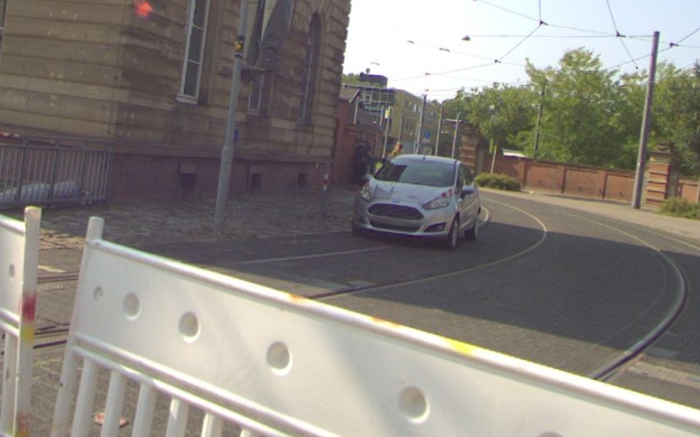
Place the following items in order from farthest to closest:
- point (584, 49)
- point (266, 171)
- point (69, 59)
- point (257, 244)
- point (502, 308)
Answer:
point (584, 49), point (266, 171), point (69, 59), point (257, 244), point (502, 308)

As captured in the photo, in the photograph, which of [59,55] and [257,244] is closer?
[257,244]

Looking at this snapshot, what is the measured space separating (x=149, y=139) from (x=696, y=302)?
8.20m

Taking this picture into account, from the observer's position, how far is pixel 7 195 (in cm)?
980

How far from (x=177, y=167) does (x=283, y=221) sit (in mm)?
2234

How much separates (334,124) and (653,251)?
8.99 metres

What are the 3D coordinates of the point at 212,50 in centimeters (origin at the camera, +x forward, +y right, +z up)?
(1537, -261, 307)

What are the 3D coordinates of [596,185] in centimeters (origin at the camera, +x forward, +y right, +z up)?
(5417, 1515, 211)

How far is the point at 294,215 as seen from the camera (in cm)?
1492

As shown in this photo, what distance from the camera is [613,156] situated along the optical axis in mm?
62810

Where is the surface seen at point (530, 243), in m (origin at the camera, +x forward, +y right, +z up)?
(16.65, 3.41, -0.43)

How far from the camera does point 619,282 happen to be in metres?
12.5

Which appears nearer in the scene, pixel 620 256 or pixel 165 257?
pixel 165 257

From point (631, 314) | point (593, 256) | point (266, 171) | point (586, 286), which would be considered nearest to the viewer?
point (631, 314)

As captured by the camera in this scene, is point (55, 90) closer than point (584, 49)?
Yes

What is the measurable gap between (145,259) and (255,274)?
116 cm

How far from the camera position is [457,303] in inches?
343

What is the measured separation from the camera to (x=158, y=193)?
1370cm

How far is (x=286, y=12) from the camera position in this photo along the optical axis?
37.5ft

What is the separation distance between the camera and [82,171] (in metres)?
12.3

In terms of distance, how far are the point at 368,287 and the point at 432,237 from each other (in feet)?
15.4

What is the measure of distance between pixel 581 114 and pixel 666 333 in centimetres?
5256

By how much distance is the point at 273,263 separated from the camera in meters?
9.48
